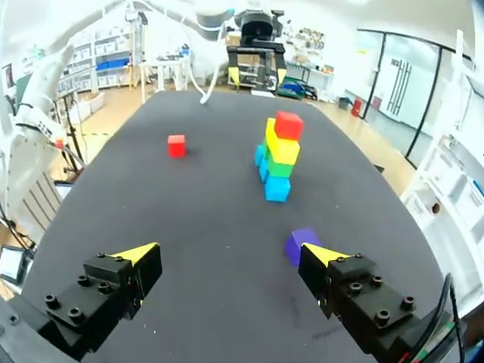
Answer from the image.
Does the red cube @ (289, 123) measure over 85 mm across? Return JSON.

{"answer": false}

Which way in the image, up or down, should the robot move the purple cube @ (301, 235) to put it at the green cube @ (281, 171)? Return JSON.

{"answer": "up"}

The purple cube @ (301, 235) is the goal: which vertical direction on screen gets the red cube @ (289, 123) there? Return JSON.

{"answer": "down"}

